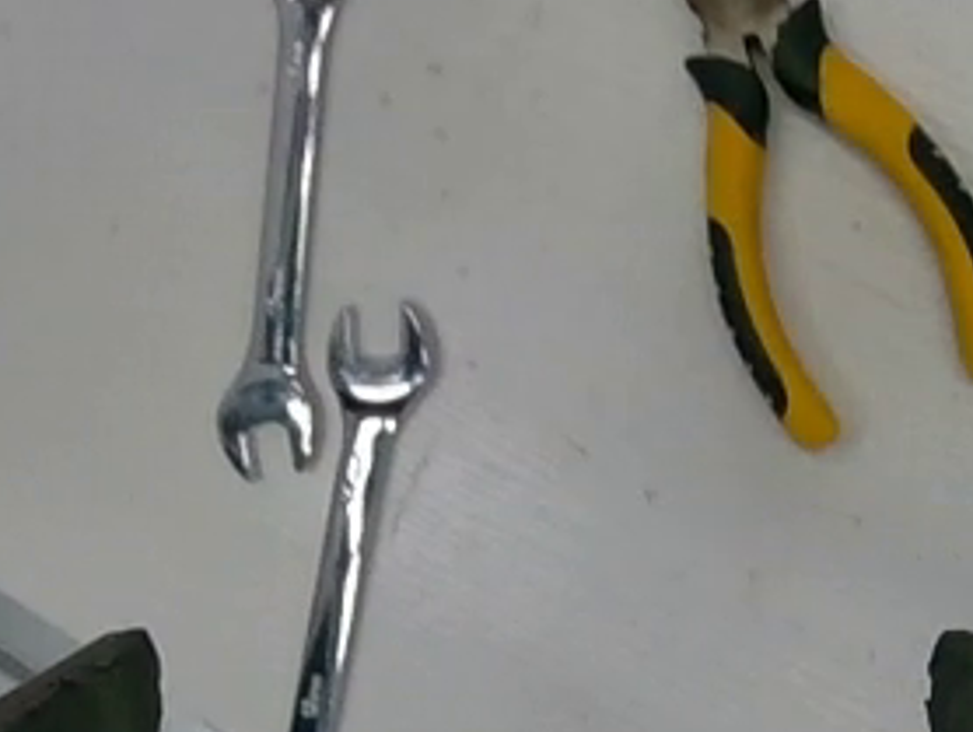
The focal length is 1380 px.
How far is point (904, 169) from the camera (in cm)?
30.6
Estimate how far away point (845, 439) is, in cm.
32.5
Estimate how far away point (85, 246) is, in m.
0.384
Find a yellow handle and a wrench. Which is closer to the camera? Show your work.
Yellow handle: at (736, 113), depth ≈ 31.7 cm
Wrench: at (379, 387), depth ≈ 35.8 cm
Comparison: 31.7 < 35.8
Answer: yellow handle
